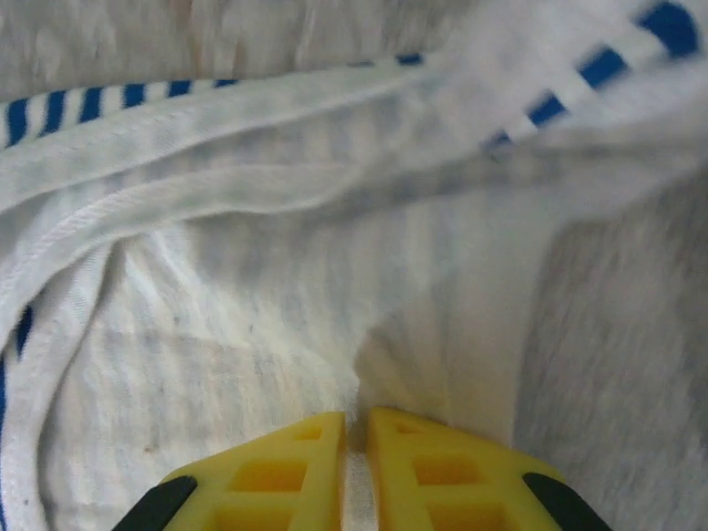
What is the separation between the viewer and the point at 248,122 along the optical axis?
0.309ft

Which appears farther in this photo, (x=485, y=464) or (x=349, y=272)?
(x=349, y=272)

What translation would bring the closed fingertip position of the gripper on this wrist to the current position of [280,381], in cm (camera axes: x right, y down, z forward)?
(-1.8, -0.9, 0.4)

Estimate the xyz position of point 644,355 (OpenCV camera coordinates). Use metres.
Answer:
(0.056, 0.017, 0.083)

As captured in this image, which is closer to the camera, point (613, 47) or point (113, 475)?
point (613, 47)

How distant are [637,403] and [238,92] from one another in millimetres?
103

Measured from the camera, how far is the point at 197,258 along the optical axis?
97 mm

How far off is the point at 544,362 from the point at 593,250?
2.4 centimetres

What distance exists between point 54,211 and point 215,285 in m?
0.04

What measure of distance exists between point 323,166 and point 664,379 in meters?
0.08

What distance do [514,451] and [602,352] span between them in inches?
1.16

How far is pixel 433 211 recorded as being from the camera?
91 millimetres

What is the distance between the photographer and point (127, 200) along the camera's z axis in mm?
97

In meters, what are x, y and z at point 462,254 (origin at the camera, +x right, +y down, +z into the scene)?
(0.022, -0.002, 0.090)

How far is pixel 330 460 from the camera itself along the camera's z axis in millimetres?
70

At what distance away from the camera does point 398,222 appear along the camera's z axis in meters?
0.09

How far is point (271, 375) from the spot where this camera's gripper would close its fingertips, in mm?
23

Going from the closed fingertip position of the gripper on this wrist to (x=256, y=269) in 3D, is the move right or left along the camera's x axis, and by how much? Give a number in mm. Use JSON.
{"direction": "left", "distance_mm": 23}

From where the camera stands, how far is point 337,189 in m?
0.09

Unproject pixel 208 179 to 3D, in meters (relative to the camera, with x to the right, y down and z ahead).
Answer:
(-0.033, -0.019, 0.096)

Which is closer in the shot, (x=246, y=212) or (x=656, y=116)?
(x=656, y=116)

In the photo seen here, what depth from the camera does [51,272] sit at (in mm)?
102

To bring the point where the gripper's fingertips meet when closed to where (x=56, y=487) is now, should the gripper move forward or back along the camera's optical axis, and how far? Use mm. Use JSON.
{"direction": "forward", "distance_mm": 18}

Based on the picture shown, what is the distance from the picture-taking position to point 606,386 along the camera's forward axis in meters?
0.09
